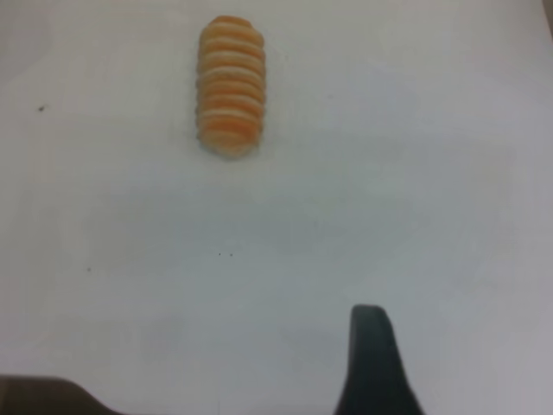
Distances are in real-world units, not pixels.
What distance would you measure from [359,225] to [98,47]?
0.317 m

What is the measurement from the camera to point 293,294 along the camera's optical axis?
0.430 metres

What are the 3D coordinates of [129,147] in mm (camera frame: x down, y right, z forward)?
(-59, -131, 486)

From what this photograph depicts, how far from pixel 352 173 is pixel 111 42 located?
0.913 ft

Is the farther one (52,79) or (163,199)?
(52,79)

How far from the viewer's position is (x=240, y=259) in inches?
17.40

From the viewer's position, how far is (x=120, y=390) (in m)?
0.395

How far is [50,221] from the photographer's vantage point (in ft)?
1.482

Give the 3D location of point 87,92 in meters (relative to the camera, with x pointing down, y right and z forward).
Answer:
(-0.116, -0.177, 0.511)

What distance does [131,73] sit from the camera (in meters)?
0.522

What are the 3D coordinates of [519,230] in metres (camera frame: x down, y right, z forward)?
(0.016, 0.216, 0.461)

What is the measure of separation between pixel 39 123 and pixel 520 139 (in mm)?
452

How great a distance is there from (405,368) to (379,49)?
1.049 ft

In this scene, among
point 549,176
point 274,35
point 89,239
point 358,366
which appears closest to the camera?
point 358,366

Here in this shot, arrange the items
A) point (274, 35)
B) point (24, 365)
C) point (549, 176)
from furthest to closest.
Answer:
point (274, 35) > point (549, 176) > point (24, 365)

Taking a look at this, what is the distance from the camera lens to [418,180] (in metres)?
0.480

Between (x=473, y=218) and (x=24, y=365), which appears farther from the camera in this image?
(x=473, y=218)

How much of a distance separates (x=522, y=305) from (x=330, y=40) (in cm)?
31.5

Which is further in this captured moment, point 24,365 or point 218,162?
point 218,162

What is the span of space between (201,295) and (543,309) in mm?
278

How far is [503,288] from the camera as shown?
0.438 m

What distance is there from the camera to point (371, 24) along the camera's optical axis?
0.560 m

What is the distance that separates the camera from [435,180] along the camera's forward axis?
0.481 meters
